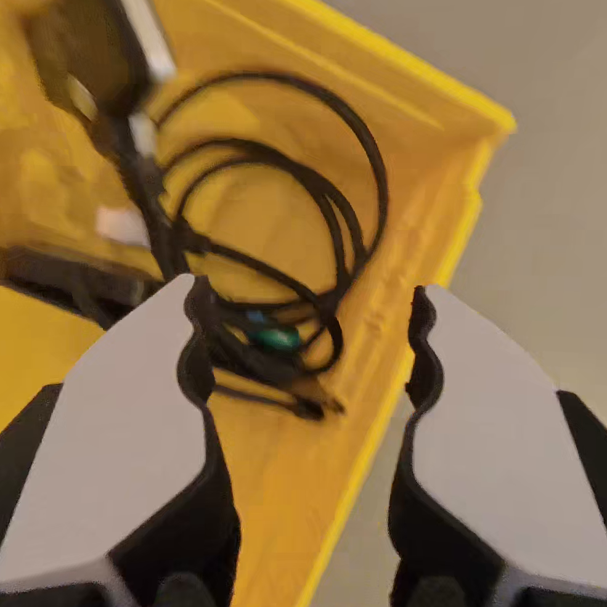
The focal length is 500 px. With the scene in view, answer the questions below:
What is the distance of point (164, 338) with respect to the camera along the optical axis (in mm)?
101

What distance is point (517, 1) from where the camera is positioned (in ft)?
1.01

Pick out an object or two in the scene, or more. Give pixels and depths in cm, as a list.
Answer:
- green plug (278, 338): 27.0 cm
- black divider (26, 260): 21.7 cm
- small black switch (96, 40): 17.5 cm

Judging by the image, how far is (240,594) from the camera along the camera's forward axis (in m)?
0.26

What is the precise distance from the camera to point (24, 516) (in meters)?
0.07

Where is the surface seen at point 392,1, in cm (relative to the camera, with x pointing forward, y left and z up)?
(29.8, -5.3, 17.5)

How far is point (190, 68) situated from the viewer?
0.857 ft

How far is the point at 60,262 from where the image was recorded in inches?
8.57

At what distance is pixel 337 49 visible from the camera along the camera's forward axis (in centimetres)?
20.5

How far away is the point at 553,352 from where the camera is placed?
1.072 feet

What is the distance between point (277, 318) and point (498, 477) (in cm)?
22.3

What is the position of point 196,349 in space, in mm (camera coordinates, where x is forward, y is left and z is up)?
(99, 21, -10)
